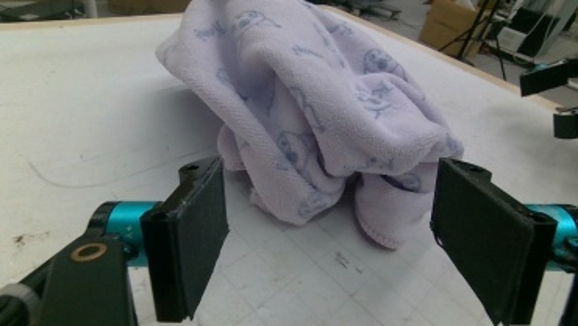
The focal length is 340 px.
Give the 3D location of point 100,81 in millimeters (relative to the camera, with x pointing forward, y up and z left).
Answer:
(263, 63, 145)

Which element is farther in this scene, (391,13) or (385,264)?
(391,13)

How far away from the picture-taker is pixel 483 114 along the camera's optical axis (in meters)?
0.35

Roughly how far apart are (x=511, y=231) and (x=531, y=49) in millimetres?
3539

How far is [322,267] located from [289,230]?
0.03 metres

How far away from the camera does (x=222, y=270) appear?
0.15m

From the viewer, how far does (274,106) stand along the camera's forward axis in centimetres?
16.5

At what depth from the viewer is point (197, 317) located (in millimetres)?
137

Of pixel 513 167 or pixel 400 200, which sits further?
pixel 513 167

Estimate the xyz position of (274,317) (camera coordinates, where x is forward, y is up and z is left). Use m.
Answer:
(0.143, -0.065, 0.006)

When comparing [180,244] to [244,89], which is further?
[244,89]

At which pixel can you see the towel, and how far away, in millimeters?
(317, 109), 148 millimeters

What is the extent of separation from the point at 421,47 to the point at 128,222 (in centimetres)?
51.9

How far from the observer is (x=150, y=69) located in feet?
0.96

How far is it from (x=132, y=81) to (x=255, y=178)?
0.17 metres

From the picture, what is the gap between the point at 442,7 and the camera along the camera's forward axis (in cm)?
259.1

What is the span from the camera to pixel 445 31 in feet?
8.59

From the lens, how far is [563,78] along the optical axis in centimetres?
30.7
